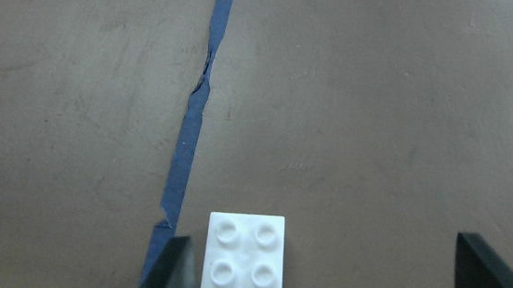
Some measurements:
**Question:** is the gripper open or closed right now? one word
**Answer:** open

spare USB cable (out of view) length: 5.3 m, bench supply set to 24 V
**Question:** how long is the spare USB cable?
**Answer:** The spare USB cable is 5.3 m long.

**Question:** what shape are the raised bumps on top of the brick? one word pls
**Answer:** round

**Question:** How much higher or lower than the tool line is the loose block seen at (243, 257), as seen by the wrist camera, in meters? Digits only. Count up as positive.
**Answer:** -0.010

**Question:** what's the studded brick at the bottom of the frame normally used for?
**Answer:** building toy models

